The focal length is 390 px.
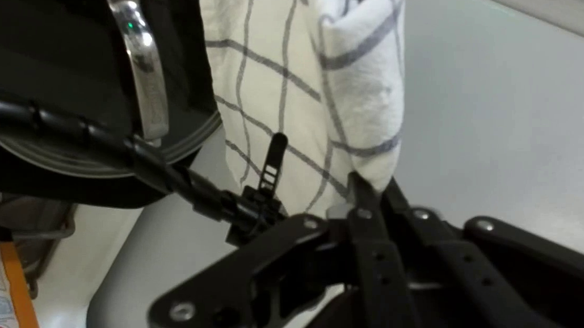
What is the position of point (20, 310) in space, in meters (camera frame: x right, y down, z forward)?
(-0.210, 0.113, 0.304)

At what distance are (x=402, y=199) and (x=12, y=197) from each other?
1.232ft

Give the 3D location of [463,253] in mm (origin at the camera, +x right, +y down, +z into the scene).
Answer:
(44, 23, 99)

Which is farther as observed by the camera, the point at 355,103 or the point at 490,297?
the point at 355,103

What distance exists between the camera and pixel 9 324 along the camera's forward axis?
291 millimetres

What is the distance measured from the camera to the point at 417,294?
94 mm

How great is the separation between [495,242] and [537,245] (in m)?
0.01

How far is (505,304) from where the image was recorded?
7.9cm

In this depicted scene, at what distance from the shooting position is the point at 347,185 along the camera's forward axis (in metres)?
0.16

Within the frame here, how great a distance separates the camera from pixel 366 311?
3.00 inches

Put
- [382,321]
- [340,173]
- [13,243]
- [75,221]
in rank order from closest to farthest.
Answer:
[382,321] → [340,173] → [13,243] → [75,221]

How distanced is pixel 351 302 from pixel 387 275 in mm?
10

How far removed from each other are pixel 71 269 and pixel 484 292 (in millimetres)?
506

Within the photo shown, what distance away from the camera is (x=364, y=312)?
77 mm

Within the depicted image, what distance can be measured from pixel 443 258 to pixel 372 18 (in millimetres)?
78

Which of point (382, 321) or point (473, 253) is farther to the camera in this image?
point (473, 253)

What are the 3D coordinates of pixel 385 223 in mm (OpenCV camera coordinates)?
(33, 21, 134)

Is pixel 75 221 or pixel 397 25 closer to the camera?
pixel 397 25

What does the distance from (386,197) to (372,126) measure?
0.090ft

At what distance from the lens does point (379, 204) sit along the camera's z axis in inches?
5.55

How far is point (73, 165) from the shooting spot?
0.24 metres

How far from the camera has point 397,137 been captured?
0.480 feet

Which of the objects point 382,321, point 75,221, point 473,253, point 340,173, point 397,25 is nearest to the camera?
point 382,321
